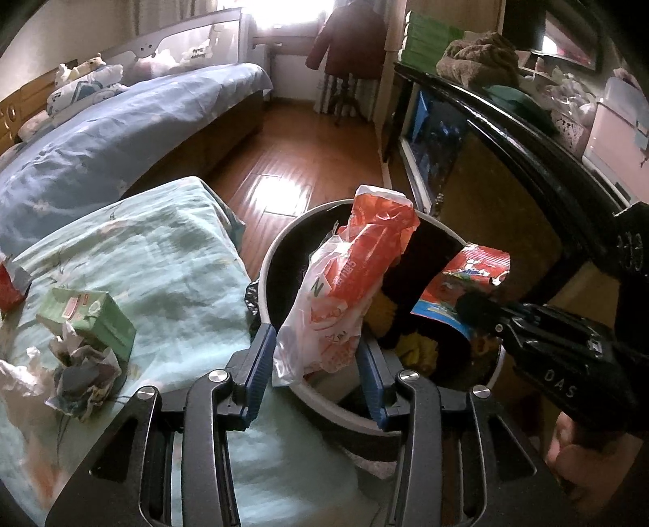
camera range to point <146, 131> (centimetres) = 55
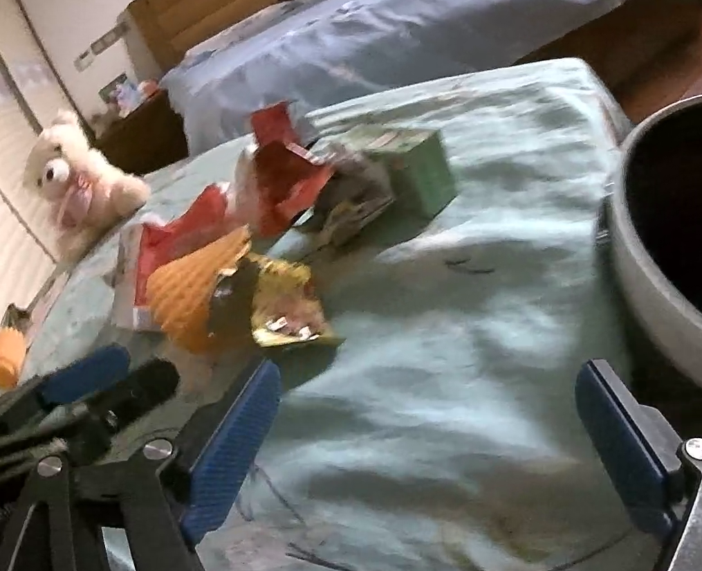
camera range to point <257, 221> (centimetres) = 28
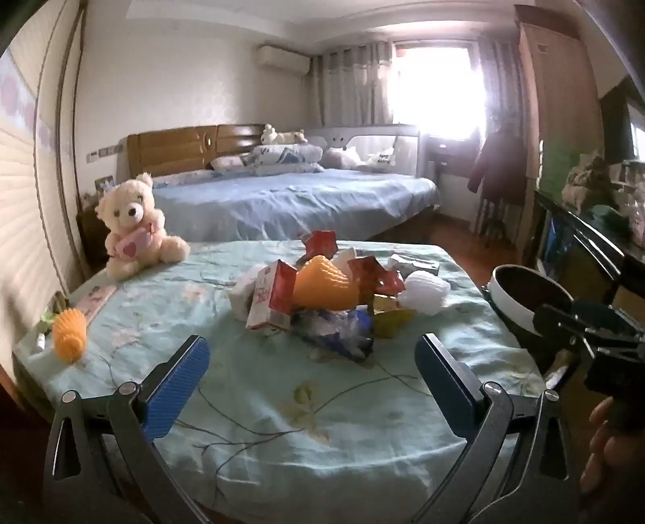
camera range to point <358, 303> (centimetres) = 32
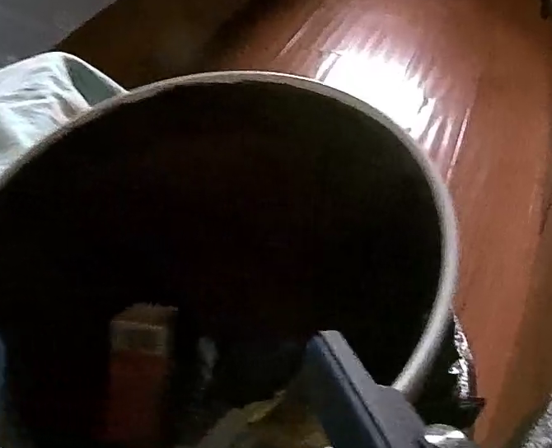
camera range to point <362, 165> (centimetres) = 22
